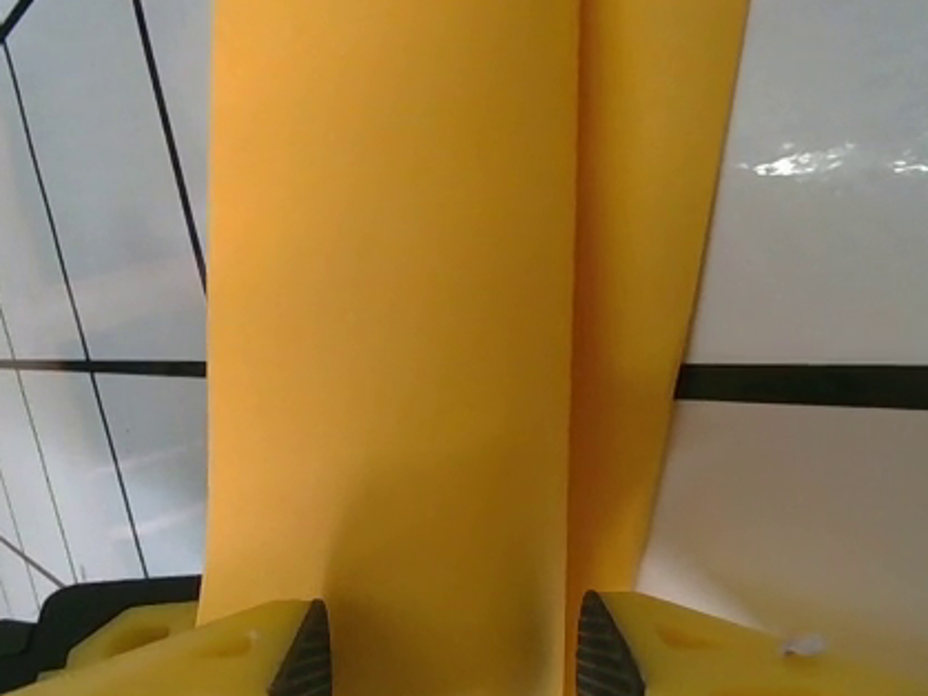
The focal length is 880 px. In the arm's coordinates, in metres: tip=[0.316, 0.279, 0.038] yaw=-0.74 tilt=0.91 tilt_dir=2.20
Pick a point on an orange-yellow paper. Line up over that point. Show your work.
Orange-yellow paper: pixel (395, 103)
Spot straight below the gripper: (536, 596)
Error right in the picture ≈ -0.014 m
Error up in the picture ≈ 0.055 m
Picture right, in the arm's axes = (cos(yaw), sin(yaw)) = (cos(-0.74), sin(-0.74)) = (0.738, -0.674)
Picture up, in the arm's axes = (-sin(yaw), cos(yaw)) = (0.674, 0.738)
Move = error right · picture right + error up · picture up = -0.014 · (0.738, -0.674) + 0.055 · (0.674, 0.738) = (0.027, 0.050) m
Target = tip + move = (0.316, 0.279) + (0.027, 0.050) = (0.343, 0.329) m
Distance to move = √(0.027² + 0.050²) = 0.057 m
Lined up before the move (within 0.02 m)? 0.057 ≥ 0.02, so no
